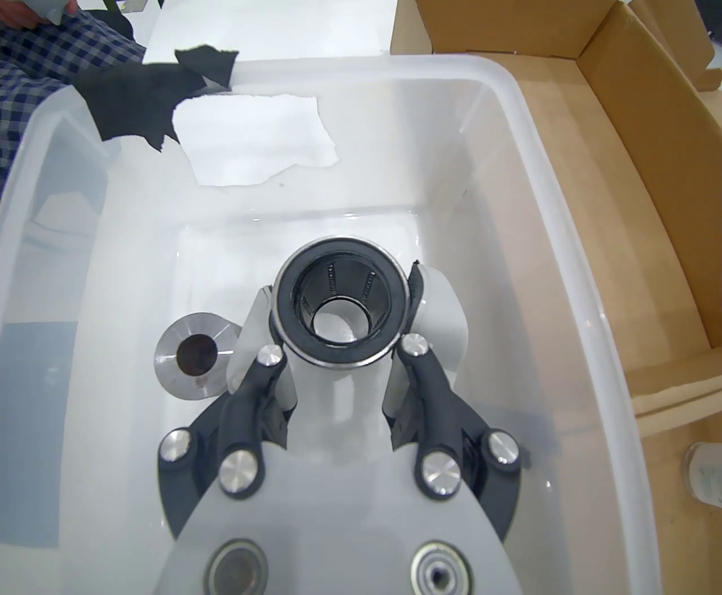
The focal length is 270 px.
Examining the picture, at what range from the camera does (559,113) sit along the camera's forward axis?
9.08 inches

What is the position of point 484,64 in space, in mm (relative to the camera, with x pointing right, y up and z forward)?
(56, 94, 105)

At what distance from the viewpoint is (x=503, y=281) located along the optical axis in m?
0.112

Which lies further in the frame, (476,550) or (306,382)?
(306,382)

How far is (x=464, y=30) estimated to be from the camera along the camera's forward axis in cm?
23.0

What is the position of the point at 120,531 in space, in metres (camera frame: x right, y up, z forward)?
(-0.119, -0.126, 0.128)

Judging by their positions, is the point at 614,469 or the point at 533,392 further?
the point at 533,392

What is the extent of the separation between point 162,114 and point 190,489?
0.139 metres

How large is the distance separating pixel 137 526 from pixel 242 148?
0.206m

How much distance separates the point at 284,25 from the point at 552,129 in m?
0.280

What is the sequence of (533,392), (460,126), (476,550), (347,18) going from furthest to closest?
(347,18) → (460,126) → (533,392) → (476,550)

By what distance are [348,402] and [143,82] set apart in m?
0.180

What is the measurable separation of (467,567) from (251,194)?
185 millimetres

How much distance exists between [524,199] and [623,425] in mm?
77

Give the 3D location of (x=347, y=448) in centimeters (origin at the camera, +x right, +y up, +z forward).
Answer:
(-0.2, -9.2, 15.4)

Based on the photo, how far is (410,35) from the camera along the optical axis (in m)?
0.190

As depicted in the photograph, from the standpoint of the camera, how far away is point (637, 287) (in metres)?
0.183

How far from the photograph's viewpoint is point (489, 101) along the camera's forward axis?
0.109 meters

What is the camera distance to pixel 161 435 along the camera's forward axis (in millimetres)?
150

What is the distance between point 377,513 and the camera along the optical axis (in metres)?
0.052

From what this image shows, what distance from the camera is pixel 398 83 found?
0.109 m

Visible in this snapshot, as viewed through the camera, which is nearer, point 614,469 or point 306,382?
point 614,469

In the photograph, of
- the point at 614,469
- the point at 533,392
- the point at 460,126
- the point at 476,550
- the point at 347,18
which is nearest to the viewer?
the point at 476,550
